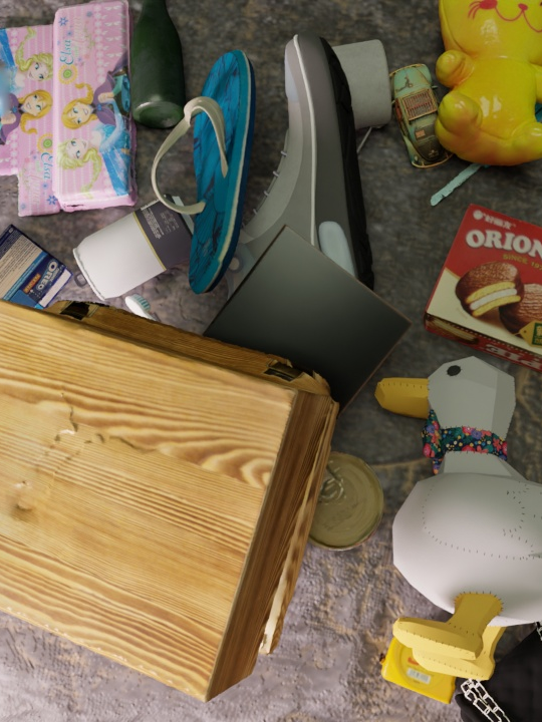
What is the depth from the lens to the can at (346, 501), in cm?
82.7
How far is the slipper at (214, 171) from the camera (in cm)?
84.0
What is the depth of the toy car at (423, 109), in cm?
90.2
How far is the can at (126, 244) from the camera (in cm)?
89.6
